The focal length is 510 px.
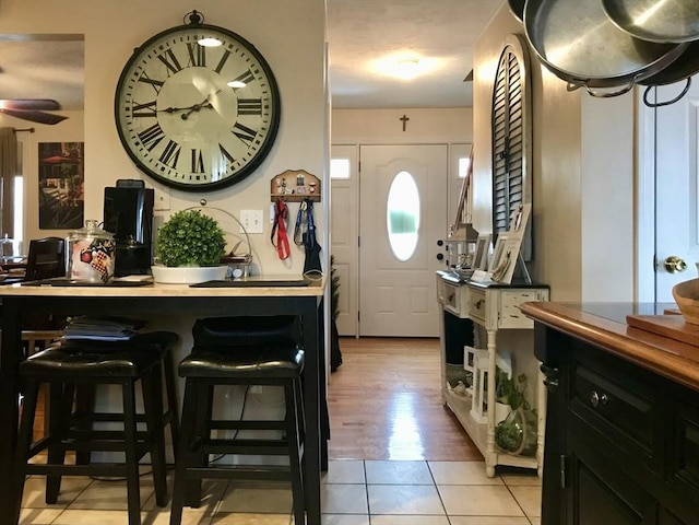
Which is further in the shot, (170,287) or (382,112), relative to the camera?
(382,112)

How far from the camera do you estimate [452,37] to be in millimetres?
3742

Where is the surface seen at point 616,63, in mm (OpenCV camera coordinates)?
(624, -464, 1192)

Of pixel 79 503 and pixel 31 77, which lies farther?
pixel 31 77

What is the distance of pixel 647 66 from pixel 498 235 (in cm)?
164

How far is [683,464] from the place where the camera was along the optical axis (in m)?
0.80

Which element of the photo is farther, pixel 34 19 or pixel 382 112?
pixel 382 112

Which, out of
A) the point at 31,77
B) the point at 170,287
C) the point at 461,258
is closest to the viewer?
the point at 170,287

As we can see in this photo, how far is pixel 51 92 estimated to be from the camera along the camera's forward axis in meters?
5.10

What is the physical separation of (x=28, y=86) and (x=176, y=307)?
4443 mm

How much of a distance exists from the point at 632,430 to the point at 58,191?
6.22 metres

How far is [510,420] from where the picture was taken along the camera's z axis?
2426 millimetres

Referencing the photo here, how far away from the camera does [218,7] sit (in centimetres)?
233

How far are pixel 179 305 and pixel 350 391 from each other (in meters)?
2.15

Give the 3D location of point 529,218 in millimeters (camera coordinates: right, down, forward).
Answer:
(859, -211, 2438)

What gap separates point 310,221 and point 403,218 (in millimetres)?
3538

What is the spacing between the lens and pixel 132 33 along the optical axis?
2.33 metres

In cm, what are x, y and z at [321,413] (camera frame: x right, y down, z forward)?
(-12, 68, 229)

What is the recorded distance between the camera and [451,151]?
18.7 ft

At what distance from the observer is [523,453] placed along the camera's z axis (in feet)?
7.89

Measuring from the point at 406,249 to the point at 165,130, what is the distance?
12.4 feet

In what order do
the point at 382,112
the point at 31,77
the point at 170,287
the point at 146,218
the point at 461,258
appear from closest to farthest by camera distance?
the point at 170,287
the point at 146,218
the point at 461,258
the point at 31,77
the point at 382,112

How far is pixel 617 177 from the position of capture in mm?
2061
